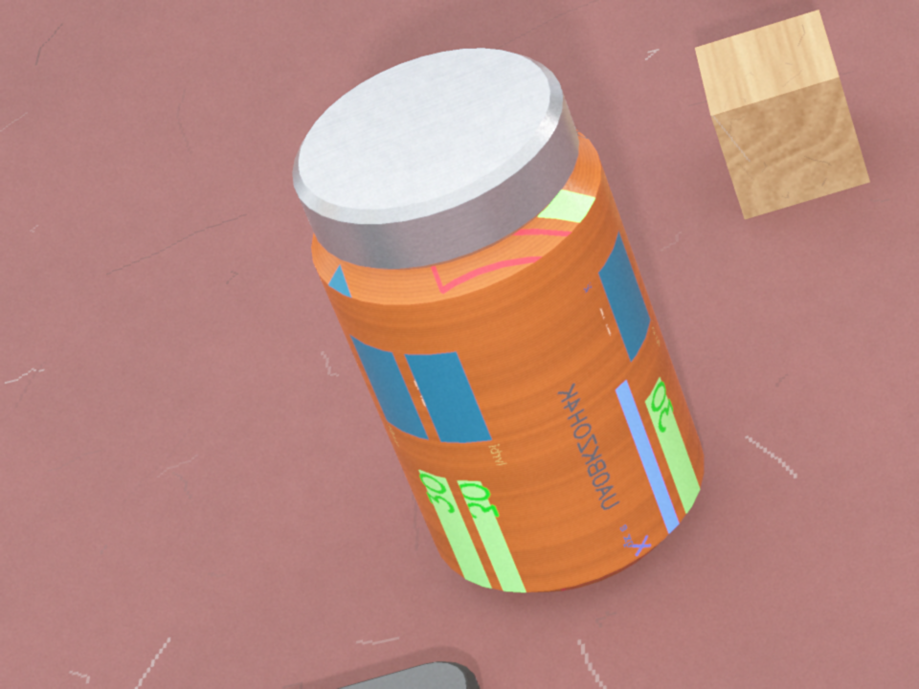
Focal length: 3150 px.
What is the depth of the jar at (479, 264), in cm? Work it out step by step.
Physical span ≈ 11.3 cm
Endpoints: (394, 67), (613, 574)
Span in the image = √((613 - 394)² + (574 - 67)²) = 552 px
Depth = focal length × physical span / span in the image = 3150 × 11.3 / 552 = 64.5 cm
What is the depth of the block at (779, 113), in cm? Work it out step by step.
Physical span ≈ 4.2 cm
Endpoints: (755, 30), (806, 200)
Span in the image = √((806 - 755)² + (200 - 30)²) = 177 px
Depth = focal length × physical span / span in the image = 3150 × 4.2 / 177 = 74.7 cm
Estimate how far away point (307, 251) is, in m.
0.78
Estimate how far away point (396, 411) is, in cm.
63.0
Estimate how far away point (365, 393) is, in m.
0.73
